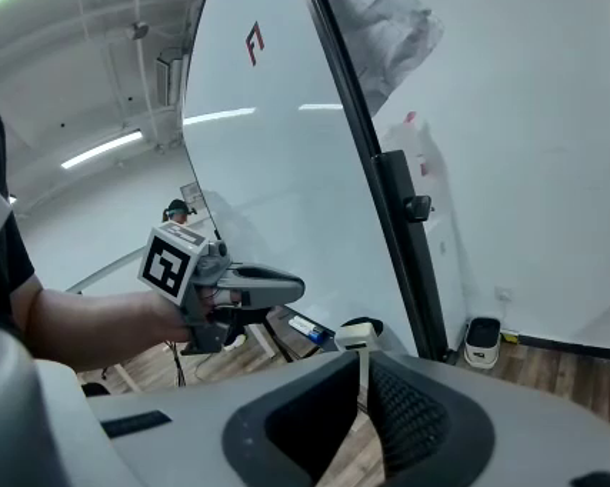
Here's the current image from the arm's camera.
**Figure out whether pixel (456, 94) or pixel (367, 167) is nearer the camera. Tell me briefly.**
Pixel (367, 167).

**Determine whether pixel (539, 133) is positioned at a distance of less than 300 mm from the camera.**
no

**Find which of pixel (510, 87) and pixel (349, 176) lies farther from the camera. Answer in a sentence.**
It's pixel (510, 87).

**I want to know how far pixel (510, 87) is from pixel (456, 94). Tell me briefly.**
Roughly 242 mm.

**Give me the direct distance from pixel (235, 207) to pixel (367, 167). Tell me briefly.**
Around 577 mm.

**From the camera, how far is pixel (535, 93)? Tell me briefly.**
419 mm.

**What's the distance to pixel (235, 207) from the camera position? Tell me briefly.**
Looks like 702 mm.

